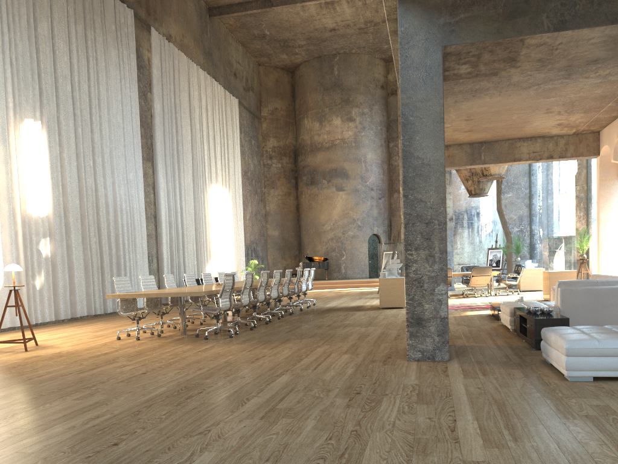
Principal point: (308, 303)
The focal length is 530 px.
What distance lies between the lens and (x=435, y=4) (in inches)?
214

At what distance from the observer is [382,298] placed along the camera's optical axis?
41.1ft

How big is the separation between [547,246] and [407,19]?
57340 millimetres

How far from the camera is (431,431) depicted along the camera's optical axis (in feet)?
11.0

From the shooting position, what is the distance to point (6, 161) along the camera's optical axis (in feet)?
35.0

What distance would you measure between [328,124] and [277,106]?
325 cm

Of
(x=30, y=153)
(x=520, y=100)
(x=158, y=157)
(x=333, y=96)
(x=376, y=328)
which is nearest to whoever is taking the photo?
(x=376, y=328)

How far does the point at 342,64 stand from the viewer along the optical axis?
2641 centimetres

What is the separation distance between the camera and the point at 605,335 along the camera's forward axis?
459cm

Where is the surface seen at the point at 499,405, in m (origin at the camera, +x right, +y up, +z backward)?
(1.39, -0.74, -3.88)

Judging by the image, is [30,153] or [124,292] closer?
[124,292]

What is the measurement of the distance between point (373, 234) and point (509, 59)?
71.2 feet

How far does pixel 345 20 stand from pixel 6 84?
16325mm

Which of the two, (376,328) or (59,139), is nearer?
(376,328)

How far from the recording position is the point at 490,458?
2.84 meters

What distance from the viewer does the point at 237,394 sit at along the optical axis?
455 cm

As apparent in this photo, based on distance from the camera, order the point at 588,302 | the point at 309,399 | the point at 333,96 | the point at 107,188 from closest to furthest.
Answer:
the point at 309,399 → the point at 588,302 → the point at 107,188 → the point at 333,96

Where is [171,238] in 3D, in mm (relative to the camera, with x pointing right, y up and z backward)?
(-4514, 2120, -17360)

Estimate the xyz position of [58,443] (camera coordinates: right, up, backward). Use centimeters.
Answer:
(-160, -90, -340)

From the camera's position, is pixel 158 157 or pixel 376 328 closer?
pixel 376 328

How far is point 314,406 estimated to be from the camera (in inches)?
159

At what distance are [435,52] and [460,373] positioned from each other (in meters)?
3.27

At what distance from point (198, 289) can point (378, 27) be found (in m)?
19.8
